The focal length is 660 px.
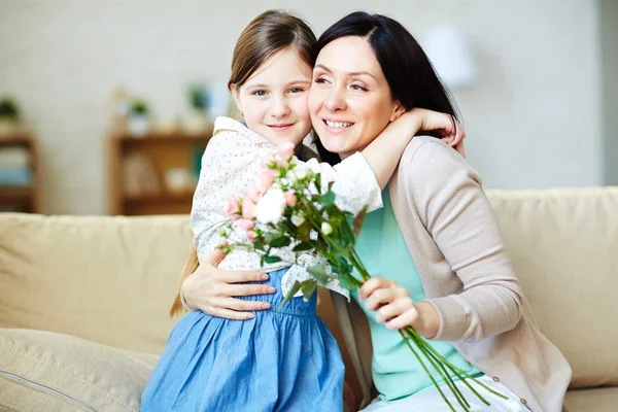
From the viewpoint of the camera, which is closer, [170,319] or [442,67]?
[170,319]

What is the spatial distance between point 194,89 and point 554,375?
4.70m

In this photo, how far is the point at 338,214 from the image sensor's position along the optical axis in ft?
3.54

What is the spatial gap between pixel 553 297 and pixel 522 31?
4493 mm

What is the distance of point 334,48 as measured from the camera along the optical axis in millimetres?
1531

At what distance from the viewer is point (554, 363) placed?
1473 millimetres

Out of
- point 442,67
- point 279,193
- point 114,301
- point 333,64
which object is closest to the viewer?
point 279,193

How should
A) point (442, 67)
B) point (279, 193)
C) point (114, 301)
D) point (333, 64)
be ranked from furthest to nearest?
point (442, 67) → point (114, 301) → point (333, 64) → point (279, 193)

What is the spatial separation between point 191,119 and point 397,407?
14.8ft

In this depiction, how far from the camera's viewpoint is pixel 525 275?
1.96 metres

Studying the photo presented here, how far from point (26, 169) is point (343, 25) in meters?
4.63

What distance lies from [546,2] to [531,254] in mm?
4615

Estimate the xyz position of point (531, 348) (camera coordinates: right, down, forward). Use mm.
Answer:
(484, 309, 1438)

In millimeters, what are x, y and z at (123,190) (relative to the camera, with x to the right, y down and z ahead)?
(-1572, -135, 5605)

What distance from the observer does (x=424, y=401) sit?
4.64 ft

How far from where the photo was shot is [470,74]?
5.45 meters

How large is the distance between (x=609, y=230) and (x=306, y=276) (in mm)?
1054

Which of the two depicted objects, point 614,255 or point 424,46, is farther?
point 424,46

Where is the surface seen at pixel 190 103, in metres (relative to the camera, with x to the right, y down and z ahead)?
(-1.04, -0.90, 5.79)

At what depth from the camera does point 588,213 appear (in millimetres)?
2037

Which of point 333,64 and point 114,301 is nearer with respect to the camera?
point 333,64

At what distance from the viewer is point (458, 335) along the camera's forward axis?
120 centimetres

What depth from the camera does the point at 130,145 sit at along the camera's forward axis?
5.82m
